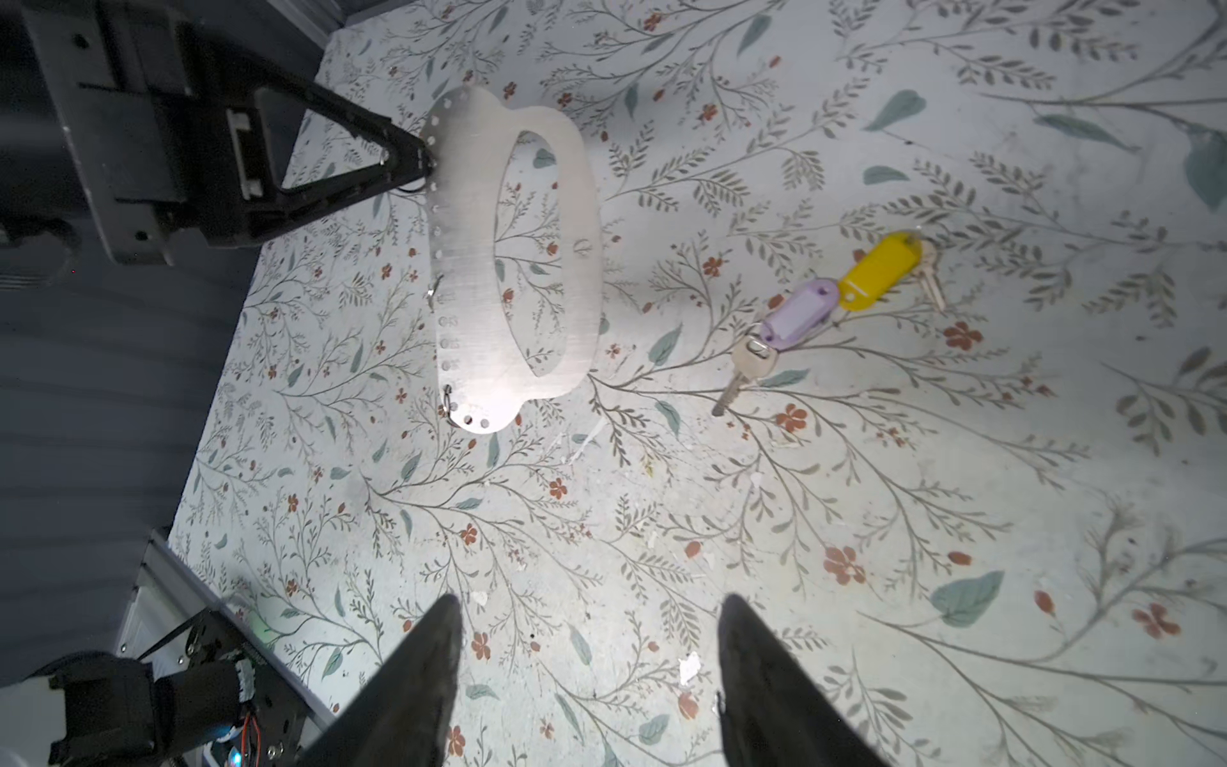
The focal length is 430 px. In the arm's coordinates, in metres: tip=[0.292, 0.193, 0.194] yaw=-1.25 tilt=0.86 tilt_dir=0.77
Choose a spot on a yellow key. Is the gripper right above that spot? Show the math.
Yellow key: at (892, 259)
Where the gripper would land: (737, 556)
Gap right in the picture: about 0.098 m
Gap up in the picture: about 0.148 m
Picture right, in the arm's axes = (cos(yaw), sin(yaw)) = (cos(-1.25), sin(-1.25)) = (0.315, -0.949)
Picture up, in the arm's axes = (-sin(yaw), cos(yaw)) = (0.949, 0.315)
Move = gap right * picture right + gap up * picture up = 0.098 * (0.315, -0.949) + 0.148 * (0.949, 0.315) = (0.171, -0.046) m
Goal = tip + move = (0.292, 0.193) + (0.171, -0.046) = (0.463, 0.147) m
Length of the move = sqrt(0.171^2 + (-0.046)^2) = 0.177 m
Lined up (within 0.02 m)? 0.177 >= 0.02, so no
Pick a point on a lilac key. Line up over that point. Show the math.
Lilac key: at (811, 305)
Where the gripper would land: (737, 556)
Gap right in the picture: about 0.056 m
Gap up in the picture: about 0.132 m
Picture right, in the arm's axes = (cos(yaw), sin(yaw)) = (cos(-1.25), sin(-1.25)) = (0.315, -0.949)
Picture up, in the arm's axes = (-sin(yaw), cos(yaw)) = (0.949, 0.315)
Move = gap right * picture right + gap up * picture up = 0.056 * (0.315, -0.949) + 0.132 * (0.949, 0.315) = (0.143, -0.012) m
Goal = tip + move = (0.292, 0.193) + (0.143, -0.012) = (0.435, 0.181) m
Length of the move = sqrt(0.143^2 + (-0.012)^2) = 0.144 m
Already lined up (within 0.02 m)? 0.144 >= 0.02, so no
